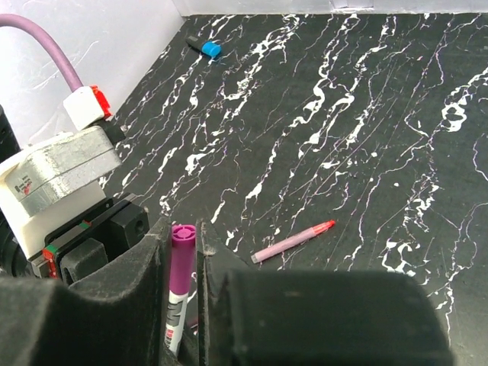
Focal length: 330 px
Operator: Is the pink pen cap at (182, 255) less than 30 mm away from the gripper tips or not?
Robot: yes
